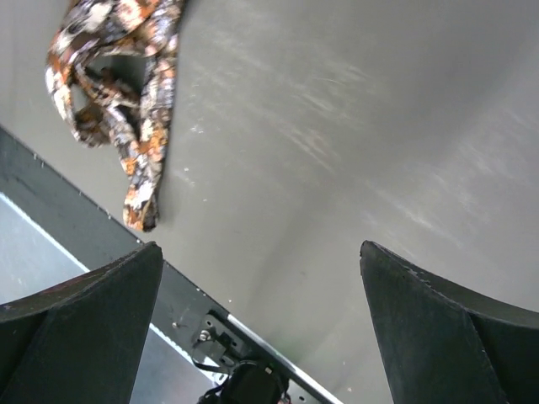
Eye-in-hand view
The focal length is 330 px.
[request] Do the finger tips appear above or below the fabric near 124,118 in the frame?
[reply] below
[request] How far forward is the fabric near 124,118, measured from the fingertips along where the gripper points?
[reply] about 210 millimeters
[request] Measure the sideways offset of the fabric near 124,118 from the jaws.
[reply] left: 148 millimeters
